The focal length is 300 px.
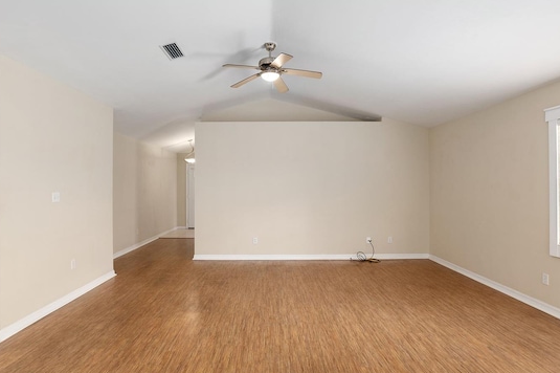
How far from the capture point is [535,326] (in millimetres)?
3047

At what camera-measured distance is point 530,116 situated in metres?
3.61

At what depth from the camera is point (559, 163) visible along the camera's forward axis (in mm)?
3285

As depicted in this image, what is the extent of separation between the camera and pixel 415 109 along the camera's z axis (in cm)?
502

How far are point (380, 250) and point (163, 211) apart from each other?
5815mm

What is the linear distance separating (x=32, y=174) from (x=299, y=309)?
3200mm

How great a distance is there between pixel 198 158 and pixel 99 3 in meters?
3.52

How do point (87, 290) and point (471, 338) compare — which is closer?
point (471, 338)

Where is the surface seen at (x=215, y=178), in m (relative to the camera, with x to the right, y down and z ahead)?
(-1.26, -0.15, 5.67)

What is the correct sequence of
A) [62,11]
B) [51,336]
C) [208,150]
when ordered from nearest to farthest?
[62,11] < [51,336] < [208,150]

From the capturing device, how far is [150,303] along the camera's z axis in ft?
11.6

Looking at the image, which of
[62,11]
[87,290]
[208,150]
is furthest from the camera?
[208,150]

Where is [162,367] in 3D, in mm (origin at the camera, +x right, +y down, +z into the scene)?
(-912, 1397, 2293)

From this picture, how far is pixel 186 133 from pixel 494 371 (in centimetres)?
677

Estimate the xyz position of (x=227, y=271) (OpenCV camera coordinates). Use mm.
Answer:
(-870, 1402, 4888)

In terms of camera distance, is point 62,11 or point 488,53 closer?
point 62,11

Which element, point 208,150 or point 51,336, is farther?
point 208,150

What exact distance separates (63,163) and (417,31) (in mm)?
4073

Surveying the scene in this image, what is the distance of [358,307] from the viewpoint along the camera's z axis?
11.5 feet

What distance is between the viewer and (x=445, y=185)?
17.6 feet

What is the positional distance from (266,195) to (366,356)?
3.60 metres

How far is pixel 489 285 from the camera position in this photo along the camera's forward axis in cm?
423

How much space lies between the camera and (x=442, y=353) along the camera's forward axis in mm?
2557
